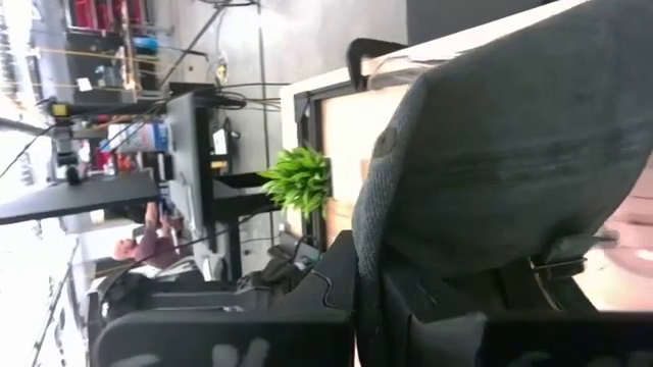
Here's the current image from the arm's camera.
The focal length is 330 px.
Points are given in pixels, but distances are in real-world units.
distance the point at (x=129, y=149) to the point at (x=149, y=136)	0.1 meters.
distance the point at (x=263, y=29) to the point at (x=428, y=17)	2.3 meters.
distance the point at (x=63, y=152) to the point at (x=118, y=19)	4.8 meters.
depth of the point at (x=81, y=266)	4.8 meters.
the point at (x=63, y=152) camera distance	1.1 meters.
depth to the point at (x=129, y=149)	1.3 meters.
